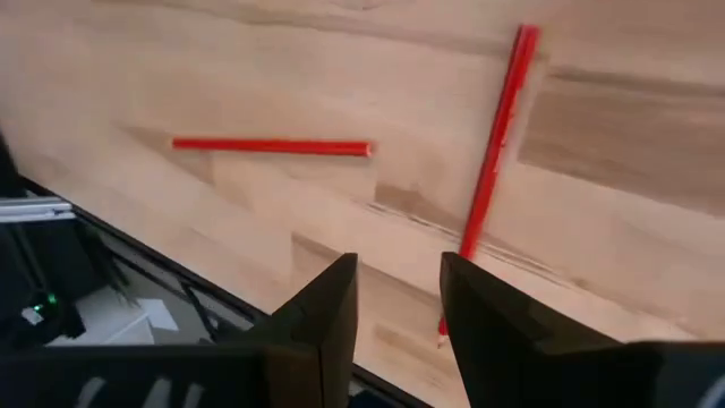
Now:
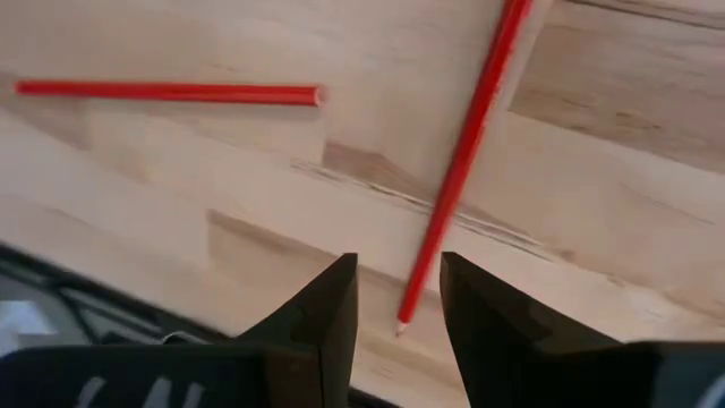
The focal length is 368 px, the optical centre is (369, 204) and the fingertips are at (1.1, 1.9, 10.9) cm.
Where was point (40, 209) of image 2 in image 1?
[179, 227]
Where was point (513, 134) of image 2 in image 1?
[524, 178]
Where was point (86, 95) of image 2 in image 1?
[213, 148]
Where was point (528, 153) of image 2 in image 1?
[537, 194]
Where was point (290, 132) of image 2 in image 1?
[350, 175]
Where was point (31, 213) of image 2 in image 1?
[173, 230]
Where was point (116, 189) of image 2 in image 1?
[230, 215]
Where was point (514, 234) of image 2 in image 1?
[534, 262]
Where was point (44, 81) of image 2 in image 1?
[188, 138]
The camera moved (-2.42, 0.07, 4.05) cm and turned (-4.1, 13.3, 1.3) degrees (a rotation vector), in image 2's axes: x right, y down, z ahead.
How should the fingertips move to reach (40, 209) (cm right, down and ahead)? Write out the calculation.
In image 1: (179, 227)
Lens distortion: small, but there's too little parallax to triangulate reliably
Depth ≈ 22.9 cm
Right of the camera ≈ -20.8 cm
Down from the camera ≈ 0.3 cm
From the fingertips = (right, down, depth) − fingertips = (-20.8, 0.3, 22.9) − (1.1, 1.9, 10.9) = (-21.9, -1.6, 12.0) cm
Between the fingers? no
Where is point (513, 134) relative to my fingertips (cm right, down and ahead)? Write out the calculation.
In image 1: (524, 178)
Lens distortion: small
Without the rotation = (524, 178) rotated by (4.1, -13.3, -1.3) degrees = (431, 151)
Parallax in x = 431 − 513 = -82 px
Pixels from centre = 431 − 369 = 62 px
Depth = (focal length × move right − pixels from centre × move ahead) / parallax = (368 × (-2.42) − 62 × 4.05) / (-82) = (-890.56 − 251.1) / (-82) = -1141.66 / (-82) = 13.9 cm
Right of the camera = (x − centre x) × depth / focal length = (513 − 369) × 13.9 / 368 = 5.4 cm
Down from the camera = (y − centre y) × depth / focal length = (134 − 204) × 13.9 / 368 = -2.6 cm
From the fingertips = (right, down, depth) − fingertips = (5.4, -2.6, 13.9) − (1.1, 1.9, 10.9) = (4.3, -4.5, 3.0) cm
Between the fingers? no
